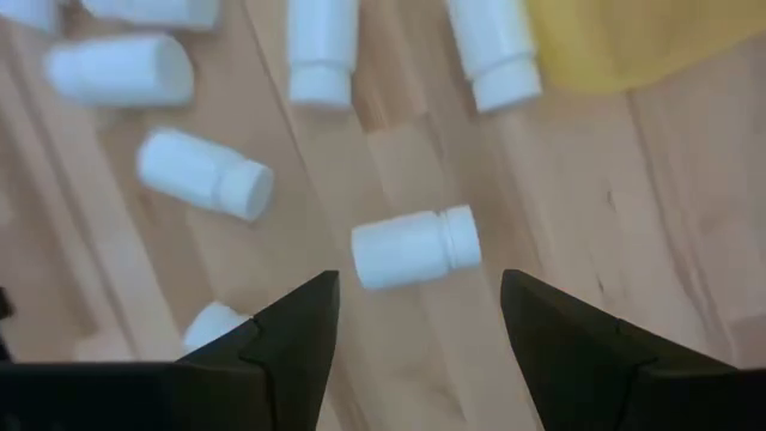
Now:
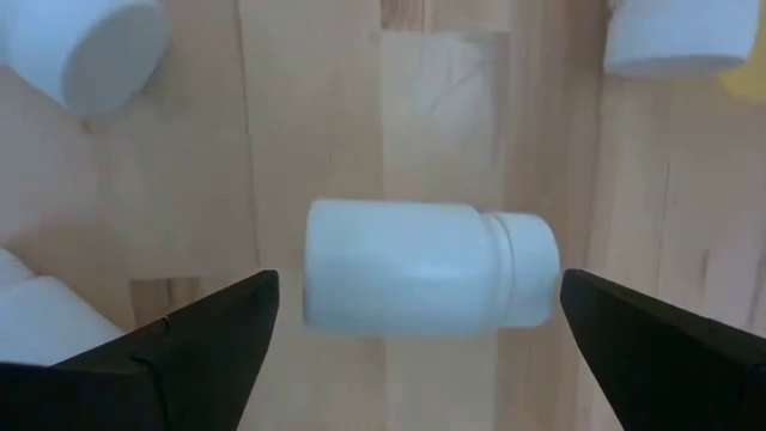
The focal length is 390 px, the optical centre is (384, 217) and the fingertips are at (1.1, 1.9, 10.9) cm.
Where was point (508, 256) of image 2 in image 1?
[448, 234]
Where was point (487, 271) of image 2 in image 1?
[439, 244]
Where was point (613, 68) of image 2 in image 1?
[483, 112]
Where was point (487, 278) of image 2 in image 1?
[440, 247]
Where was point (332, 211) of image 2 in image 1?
[362, 234]
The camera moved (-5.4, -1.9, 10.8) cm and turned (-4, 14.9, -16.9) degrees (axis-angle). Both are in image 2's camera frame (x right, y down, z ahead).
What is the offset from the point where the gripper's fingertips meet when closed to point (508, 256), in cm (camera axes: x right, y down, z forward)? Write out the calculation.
Match in image 1: (448, 234)
Lens distortion: small
Corrected for the turn = (448, 234) rotated by (4, -14.9, 16.9) degrees = (344, 210)
Parallax in x = 344 - 508 = -164 px
Pixels from centre = 344 - 384 = -40 px
Depth = (focal length * move right - pixels from centre * move ahead) / parallax = (390 * (-5.4) - (-40) * 10.8) / (-164) = (-2106 - (-432)) / (-164) = -1674 / (-164) = 10.2 cm
Right of the camera = (x - centre x) * depth / focal length = (508 - 384) * 10.2 / 390 = 3.2 cm
Down from the camera = (y - centre y) * depth / focal length = (256 - 217) * 10.2 / 390 = 1.0 cm
From the fingertips = (right, down, depth) - fingertips = (3.2, 1.0, 10.2) - (1.1, 1.9, 10.9) = (2.1, -0.9, -0.7) cm
Between the fingers? maybe
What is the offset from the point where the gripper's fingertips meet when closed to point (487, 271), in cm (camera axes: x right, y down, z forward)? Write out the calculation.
Match in image 1: (439, 244)
Lens distortion: small
Corrected for the turn = (439, 244) rotated by (4, -14.9, 16.9) degrees = (332, 217)
Parallax in x = 332 - 487 = -155 px
Pixels from centre = 332 - 384 = -52 px
Depth = (focal length * move right - pixels from centre * move ahead) / parallax = (390 * (-5.4) - (-52) * 10.8) / (-155) = (-2106 - (-561.6)) / (-155) = -1544.4 / (-155) = 10.0 cm
Right of the camera = (x - centre x) * depth / focal length = (487 - 384) * 10.0 / 390 = 2.6 cm
Down from the camera = (y - centre y) * depth / focal length = (271 - 217) * 10.0 / 390 = 1.4 cm
From the fingertips = (right, down, depth) - fingertips = (2.6, 1.4, 10.0) - (1.1, 1.9, 10.9) = (1.5, -0.5, -0.9) cm
Between the fingers? yes
